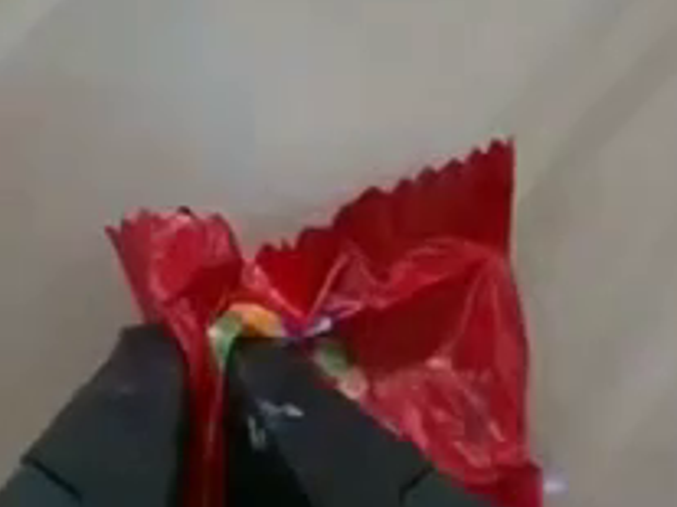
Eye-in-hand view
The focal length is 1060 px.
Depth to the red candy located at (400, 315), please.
12.8 cm or so.
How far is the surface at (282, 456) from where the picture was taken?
7.7 cm.
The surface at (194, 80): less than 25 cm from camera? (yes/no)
yes
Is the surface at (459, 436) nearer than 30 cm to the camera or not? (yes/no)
yes
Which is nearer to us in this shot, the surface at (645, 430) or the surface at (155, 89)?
The surface at (155, 89), I think.
